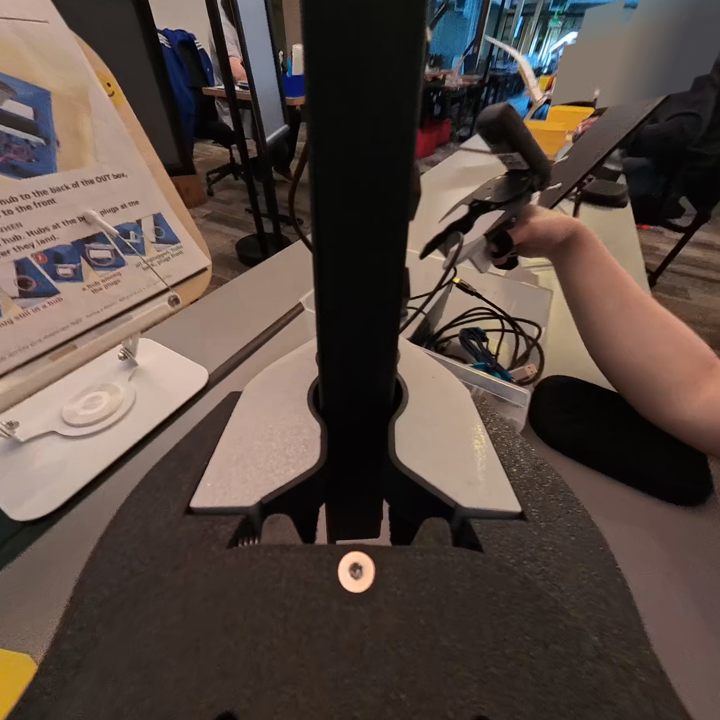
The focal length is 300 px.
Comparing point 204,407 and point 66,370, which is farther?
point 204,407

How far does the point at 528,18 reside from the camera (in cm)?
475.7

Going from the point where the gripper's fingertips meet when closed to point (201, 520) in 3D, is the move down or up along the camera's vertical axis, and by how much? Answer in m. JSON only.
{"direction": "down", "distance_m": 0.040}

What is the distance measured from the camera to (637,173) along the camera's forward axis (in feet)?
4.950

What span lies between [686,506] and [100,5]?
1.144m

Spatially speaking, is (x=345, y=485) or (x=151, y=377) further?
(x=151, y=377)

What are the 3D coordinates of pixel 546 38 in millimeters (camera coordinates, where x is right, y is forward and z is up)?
(2841, 4592, 4882)

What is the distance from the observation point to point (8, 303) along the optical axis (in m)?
0.226

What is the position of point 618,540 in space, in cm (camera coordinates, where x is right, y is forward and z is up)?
(25.3, 29.6, -17.6)

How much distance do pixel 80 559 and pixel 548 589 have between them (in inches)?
14.94

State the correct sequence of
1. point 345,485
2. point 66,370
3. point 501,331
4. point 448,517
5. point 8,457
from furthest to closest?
point 501,331
point 8,457
point 66,370
point 345,485
point 448,517

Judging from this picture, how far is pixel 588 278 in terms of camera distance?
366 mm

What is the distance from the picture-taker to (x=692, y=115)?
127.1cm

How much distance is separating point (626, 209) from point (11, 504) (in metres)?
1.628

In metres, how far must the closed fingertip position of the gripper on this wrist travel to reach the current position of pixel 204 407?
0.318

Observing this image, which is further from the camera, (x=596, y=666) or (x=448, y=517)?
(x=448, y=517)

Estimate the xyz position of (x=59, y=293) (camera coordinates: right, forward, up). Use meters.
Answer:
(-0.246, 0.248, 0.055)

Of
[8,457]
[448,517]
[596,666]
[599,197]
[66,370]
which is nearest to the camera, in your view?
[596,666]

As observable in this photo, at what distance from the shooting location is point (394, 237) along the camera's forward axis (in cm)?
6.3

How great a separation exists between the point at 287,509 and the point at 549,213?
0.458 meters

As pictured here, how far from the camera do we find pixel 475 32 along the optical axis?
4977 mm

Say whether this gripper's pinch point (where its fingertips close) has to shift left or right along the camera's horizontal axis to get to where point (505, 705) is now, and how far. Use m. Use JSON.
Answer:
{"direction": "right", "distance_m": 0.019}

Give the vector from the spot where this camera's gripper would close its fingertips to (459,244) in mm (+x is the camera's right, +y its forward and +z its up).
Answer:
(120, 218, 130)

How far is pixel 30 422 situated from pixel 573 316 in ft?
2.205

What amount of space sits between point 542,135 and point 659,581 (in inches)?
73.87

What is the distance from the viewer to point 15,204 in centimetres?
22.5

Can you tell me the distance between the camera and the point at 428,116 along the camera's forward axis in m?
4.527
